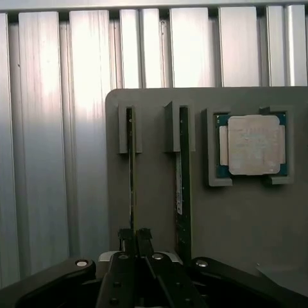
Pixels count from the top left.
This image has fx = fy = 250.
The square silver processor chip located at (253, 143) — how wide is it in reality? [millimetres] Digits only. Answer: 43
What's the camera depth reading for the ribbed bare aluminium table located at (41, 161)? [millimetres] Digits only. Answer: 198
